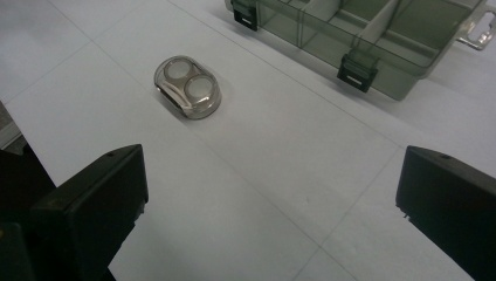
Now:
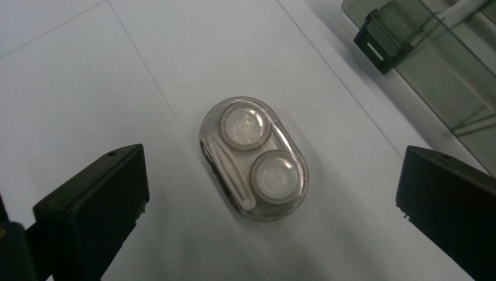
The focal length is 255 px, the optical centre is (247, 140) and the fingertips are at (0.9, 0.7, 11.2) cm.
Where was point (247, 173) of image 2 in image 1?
[183, 91]
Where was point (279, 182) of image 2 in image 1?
[202, 89]
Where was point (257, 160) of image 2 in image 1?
[188, 82]
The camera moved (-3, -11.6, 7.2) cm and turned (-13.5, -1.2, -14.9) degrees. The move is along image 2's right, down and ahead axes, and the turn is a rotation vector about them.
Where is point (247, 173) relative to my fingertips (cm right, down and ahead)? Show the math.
In image 1: (183, 91)
Lens distortion: small
Corrected for the turn = (183, 91) rotated by (13.5, 1.2, 14.9) degrees = (208, 10)
Shift in y = 10 - 173 = -163 px
Pixels from centre = 10 - 140 = -130 px
Depth = (focal length * move down - pixels from centre * move ahead) / shift = (255 * (-11.6) - (-130) * 7.2) / (-163) = (-2958 - (-936)) / (-163) = -2022 / (-163) = 12.4 cm
Right of the camera = (x - centre x) * depth / focal length = (247 - 247) * 12.4 / 255 = 0.0 cm
Down from the camera = (y - centre y) * depth / focal length = (173 - 140) * 12.4 / 255 = 1.6 cm
From the fingertips = (right, down, depth) - fingertips = (0.0, 1.6, 12.4) - (0.9, 0.7, 11.2) = (-0.9, 0.9, 1.2) cm
Between the fingers? maybe
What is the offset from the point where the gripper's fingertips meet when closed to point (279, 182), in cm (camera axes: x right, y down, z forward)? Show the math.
In image 1: (202, 89)
Lens distortion: small
Corrected for the turn = (202, 89) rotated by (13.5, 1.2, 14.9) degrees = (228, 13)
Shift in y = 13 - 182 = -169 px
Pixels from centre = 13 - 140 = -127 px
Depth = (focal length * move down - pixels from centre * move ahead) / shift = (255 * (-11.6) - (-127) * 7.2) / (-169) = (-2958 - (-914.4)) / (-169) = -2043.6 / (-169) = 12.1 cm
Right of the camera = (x - centre x) * depth / focal length = (279 - 247) * 12.1 / 255 = 1.5 cm
Down from the camera = (y - centre y) * depth / focal length = (182 - 140) * 12.1 / 255 = 2.0 cm
From the fingertips = (right, down, depth) - fingertips = (1.5, 2.0, 12.1) - (0.9, 0.7, 11.2) = (0.6, 1.3, 0.9) cm
Between the fingers? maybe
